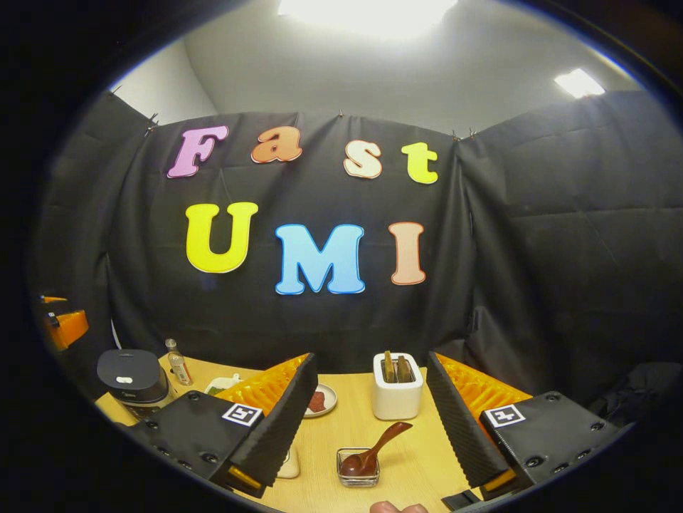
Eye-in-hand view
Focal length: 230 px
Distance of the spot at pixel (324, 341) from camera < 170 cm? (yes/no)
Yes.
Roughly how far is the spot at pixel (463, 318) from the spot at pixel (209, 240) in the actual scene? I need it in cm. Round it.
Approximately 120 cm.
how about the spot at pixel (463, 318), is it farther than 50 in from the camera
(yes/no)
No.
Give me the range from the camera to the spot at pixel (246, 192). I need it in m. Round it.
The camera is 0.89 m from the spot at pixel (246, 192).
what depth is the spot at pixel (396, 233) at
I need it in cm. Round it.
The spot at pixel (396, 233) sits about 99 cm away.
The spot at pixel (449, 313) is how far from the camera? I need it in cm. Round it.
Roughly 95 cm.
